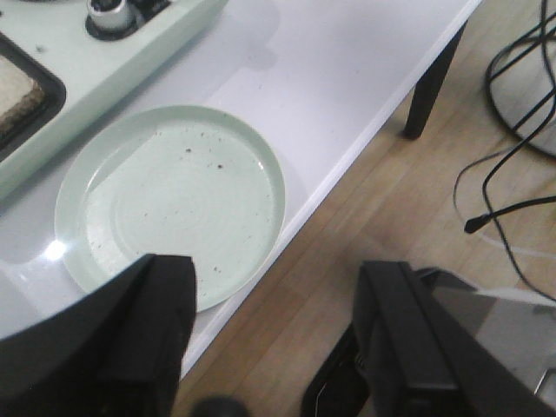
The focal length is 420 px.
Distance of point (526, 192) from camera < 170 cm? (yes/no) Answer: yes
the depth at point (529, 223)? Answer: 114.5 cm
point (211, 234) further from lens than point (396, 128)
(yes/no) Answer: no
